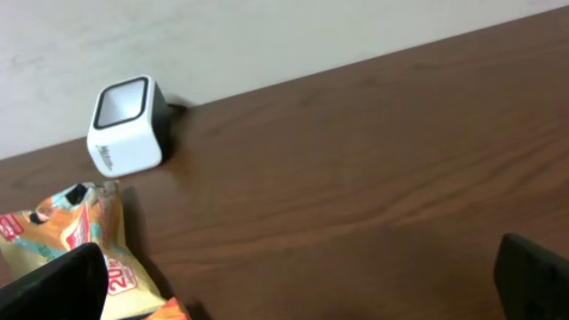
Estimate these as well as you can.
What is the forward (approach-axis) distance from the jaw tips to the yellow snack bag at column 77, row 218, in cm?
23.3 cm
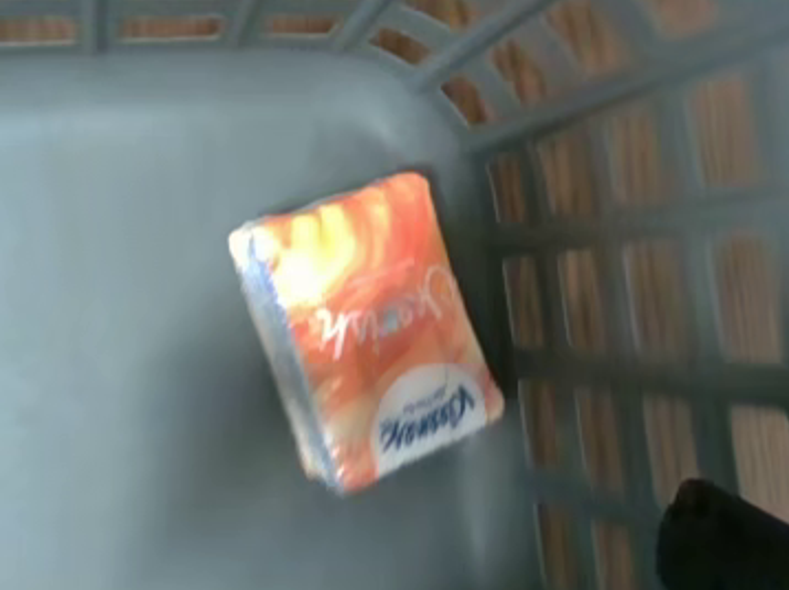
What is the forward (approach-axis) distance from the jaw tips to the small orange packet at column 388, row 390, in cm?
8.5 cm
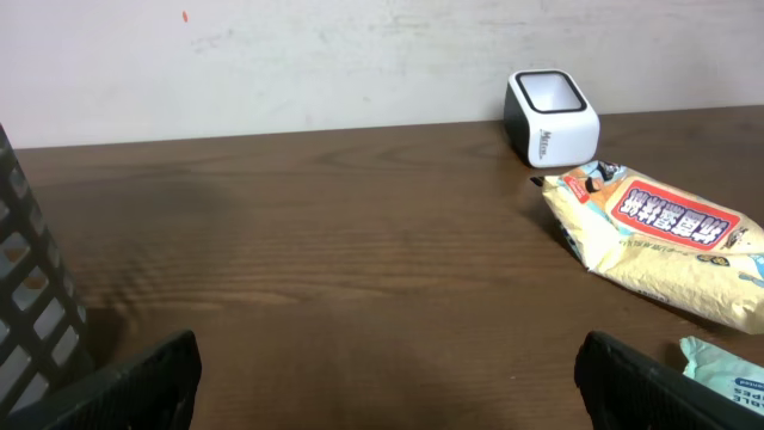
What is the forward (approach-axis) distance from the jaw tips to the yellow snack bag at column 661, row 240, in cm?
20.5 cm
